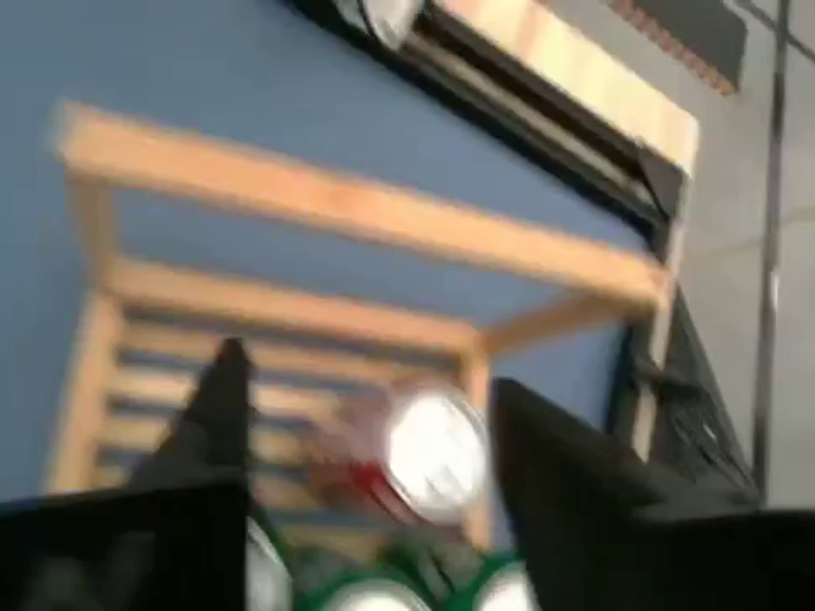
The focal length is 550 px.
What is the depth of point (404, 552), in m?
0.302
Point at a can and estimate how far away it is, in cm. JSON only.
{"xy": [399, 443], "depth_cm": 22.9}
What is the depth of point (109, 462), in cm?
29.0
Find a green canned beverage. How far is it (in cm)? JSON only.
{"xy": [338, 584], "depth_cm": 21.0}
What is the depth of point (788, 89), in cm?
228.2
